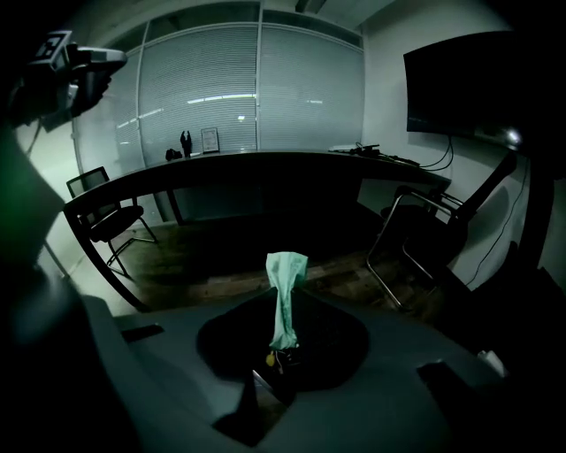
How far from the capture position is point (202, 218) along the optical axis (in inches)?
59.36

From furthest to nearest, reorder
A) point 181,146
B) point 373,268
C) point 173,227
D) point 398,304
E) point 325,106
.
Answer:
point 173,227
point 325,106
point 181,146
point 373,268
point 398,304

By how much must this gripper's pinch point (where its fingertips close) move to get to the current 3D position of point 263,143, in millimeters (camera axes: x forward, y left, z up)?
(1171, 203, 872)

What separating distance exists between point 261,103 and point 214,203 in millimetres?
1185

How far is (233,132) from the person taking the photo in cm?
115.0

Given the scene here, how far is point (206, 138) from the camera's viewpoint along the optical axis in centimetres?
105.2

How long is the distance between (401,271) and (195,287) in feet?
5.24

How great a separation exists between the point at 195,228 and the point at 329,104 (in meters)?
2.08

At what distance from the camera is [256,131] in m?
1.20

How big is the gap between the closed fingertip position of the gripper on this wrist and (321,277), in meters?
0.88

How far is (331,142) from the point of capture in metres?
1.40

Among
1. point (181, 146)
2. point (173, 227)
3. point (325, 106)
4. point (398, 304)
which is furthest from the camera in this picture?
point (173, 227)

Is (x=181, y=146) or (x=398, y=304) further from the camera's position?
(x=181, y=146)

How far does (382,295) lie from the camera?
2.348ft

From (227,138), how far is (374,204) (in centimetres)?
189.4

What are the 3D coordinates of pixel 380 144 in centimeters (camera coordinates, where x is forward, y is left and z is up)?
(117.7, -108.1, 86.3)

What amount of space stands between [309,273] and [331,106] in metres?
1.73

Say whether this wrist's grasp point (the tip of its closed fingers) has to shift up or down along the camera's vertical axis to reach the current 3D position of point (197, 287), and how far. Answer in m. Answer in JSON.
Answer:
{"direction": "down", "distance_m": 0.398}

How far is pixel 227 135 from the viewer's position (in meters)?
1.15

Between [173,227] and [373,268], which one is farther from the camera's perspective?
[173,227]

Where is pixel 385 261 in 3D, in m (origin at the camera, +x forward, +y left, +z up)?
(0.971, -0.876, -0.344)

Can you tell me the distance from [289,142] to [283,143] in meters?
0.07

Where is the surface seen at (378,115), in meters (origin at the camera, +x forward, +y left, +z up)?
(1.073, -1.071, 1.201)

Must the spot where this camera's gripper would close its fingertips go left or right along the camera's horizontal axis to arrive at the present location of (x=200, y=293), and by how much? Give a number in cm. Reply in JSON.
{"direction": "left", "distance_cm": 54.3}

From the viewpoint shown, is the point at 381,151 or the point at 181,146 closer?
the point at 181,146

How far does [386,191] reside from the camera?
1320mm

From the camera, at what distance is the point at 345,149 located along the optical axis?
3.813 ft
